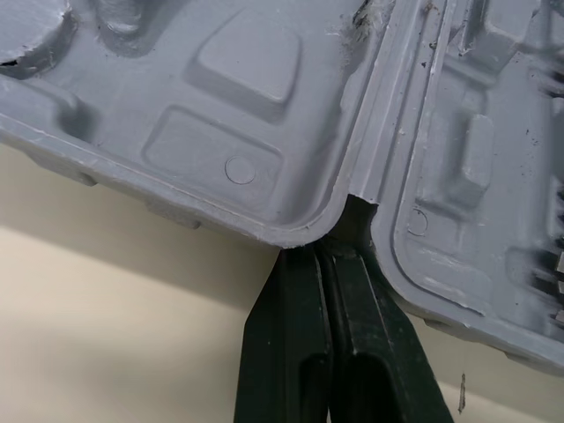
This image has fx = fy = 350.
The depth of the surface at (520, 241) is 108 mm.
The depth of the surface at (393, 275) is 72 mm.
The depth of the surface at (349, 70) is 102 mm.
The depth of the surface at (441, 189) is 101 mm.
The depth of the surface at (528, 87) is 129 mm.
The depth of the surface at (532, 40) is 131 mm.
